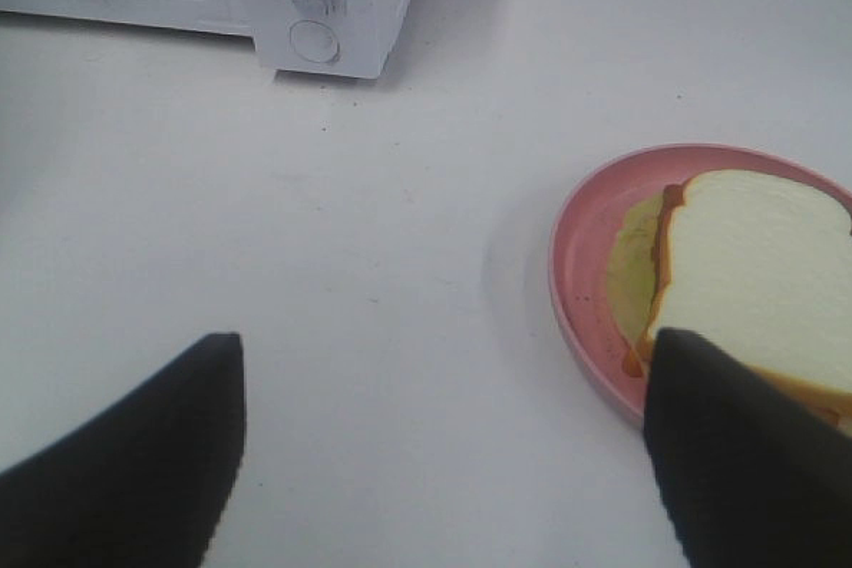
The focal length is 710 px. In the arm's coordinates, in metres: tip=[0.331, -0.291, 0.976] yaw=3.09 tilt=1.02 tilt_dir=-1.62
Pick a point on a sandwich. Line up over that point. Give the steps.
Sandwich: pixel (760, 281)
Going straight down, the gripper lands: below the picture
Gap right in the picture ≈ 0.164 m
Gap up in the picture ≈ 0.137 m
Picture right, in the arm's axes = (cos(yaw), sin(yaw)) = (cos(3.09), sin(3.09)) = (-0.999, 0.052)
Picture up, in the arm's axes = (-sin(yaw), cos(yaw)) = (-0.052, -0.999)
Move = gap right * picture right + gap up * picture up = 0.164 * (-0.999, 0.052) + 0.137 * (-0.052, -0.999) = (-0.171, -0.128) m
New position = tip + move = (0.331, -0.291) + (-0.171, -0.128) = (0.160, -0.419) m
Length of the move = sqrt((-0.171)^2 + (-0.128)^2) = 0.214 m
Lined up to begin with (within 0.02 m)? 0.214 >= 0.02, so no
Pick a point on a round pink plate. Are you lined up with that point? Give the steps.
Round pink plate: pixel (583, 251)
Going straight down, the gripper lands: below the picture
Gap right in the picture ≈ 0.088 m
Gap up in the picture ≈ 0.184 m
Picture right, in the arm's axes = (cos(yaw), sin(yaw)) = (cos(3.09), sin(3.09)) = (-0.999, 0.052)
Picture up, in the arm's axes = (-sin(yaw), cos(yaw)) = (-0.052, -0.999)
Move = gap right * picture right + gap up * picture up = 0.088 * (-0.999, 0.052) + 0.184 * (-0.052, -0.999) = (-0.097, -0.179) m
New position = tip + move = (0.331, -0.291) + (-0.097, -0.179) = (0.234, -0.470) m
Length of the move = sqrt((-0.097)^2 + (-0.179)^2) = 0.204 m
Lined up (within 0.02 m)? 0.204 >= 0.02, so no
